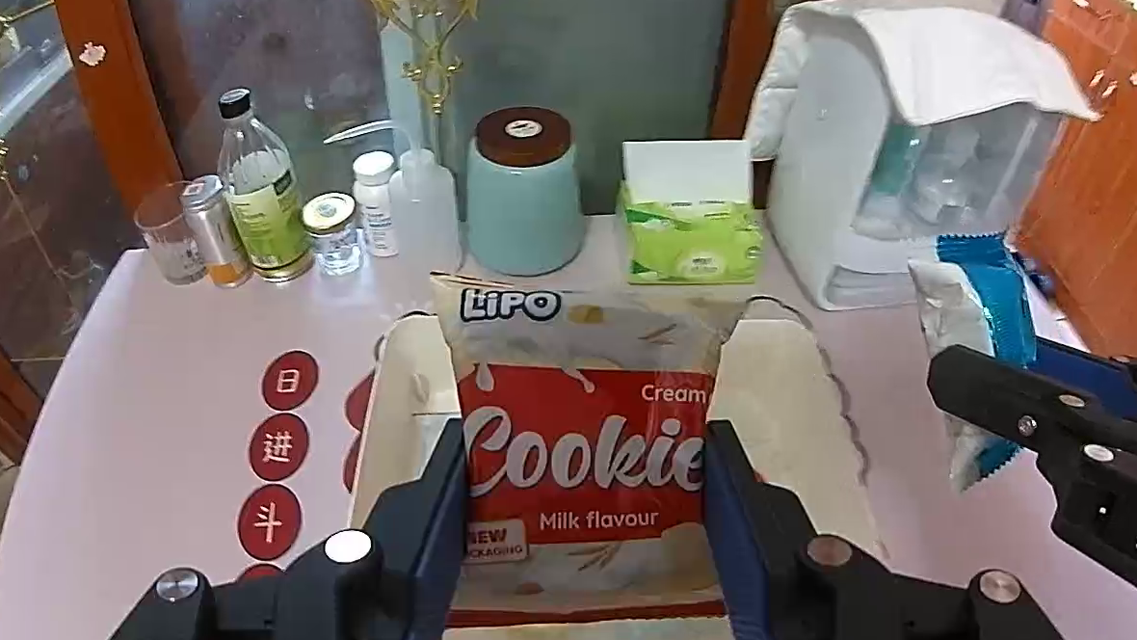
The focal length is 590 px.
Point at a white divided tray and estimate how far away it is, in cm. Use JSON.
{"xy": [797, 406], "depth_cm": 42.4}
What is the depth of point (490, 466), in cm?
10.4
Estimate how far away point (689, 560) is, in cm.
10.8
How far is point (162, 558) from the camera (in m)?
0.335
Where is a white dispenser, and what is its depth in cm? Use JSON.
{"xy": [903, 146], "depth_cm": 42.9}
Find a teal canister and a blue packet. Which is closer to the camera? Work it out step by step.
Teal canister: pixel (527, 194), depth ≈ 50.0 cm
Blue packet: pixel (980, 329), depth ≈ 13.7 cm
Comparison: 13.7 < 50.0
Closer to the camera: blue packet
